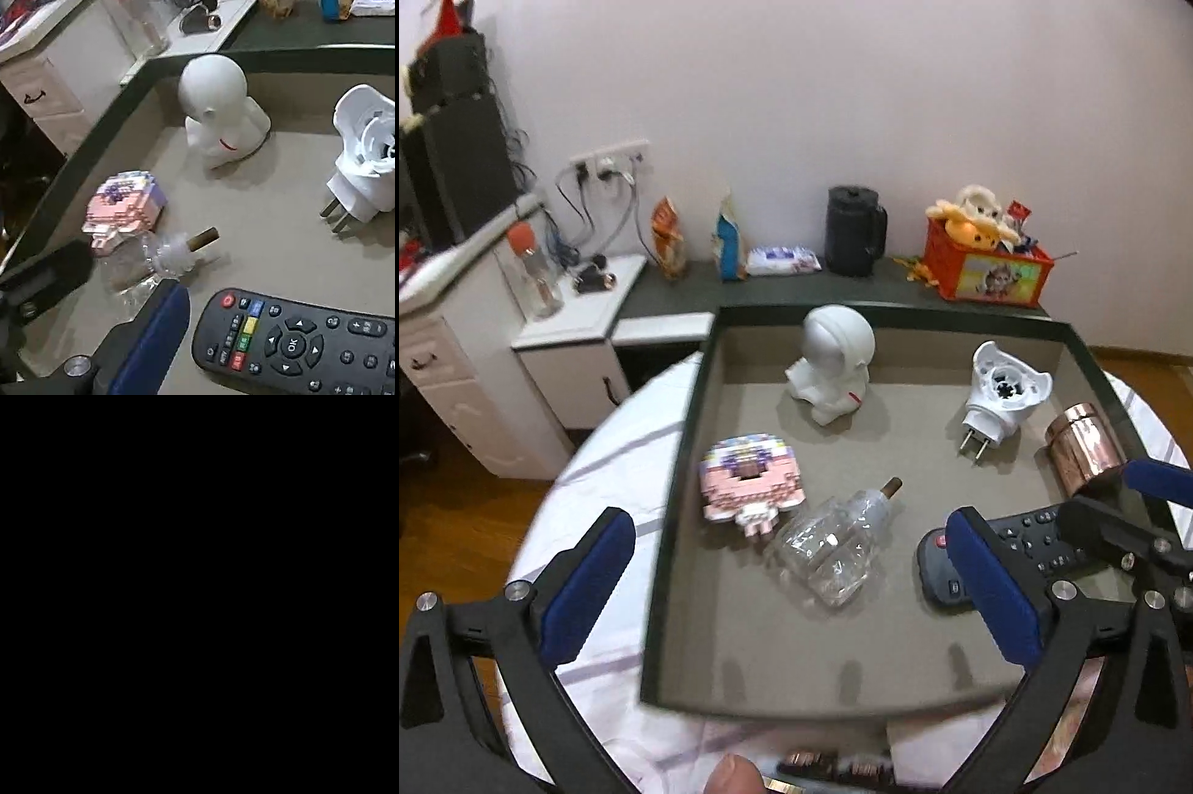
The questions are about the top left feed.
I want to know how far the black remote near column 347, row 352 is from the camera. A rough figure will do.
It's roughly 15 cm from the lens.
Which is nearer in depth, pixel column 224, row 28 or the white plug adapter near column 379, row 154?
The white plug adapter near column 379, row 154, by the look of it.
Along the viewing direction, how far away is pixel column 152, row 257? A rough figure will do.
Close to 22 cm.
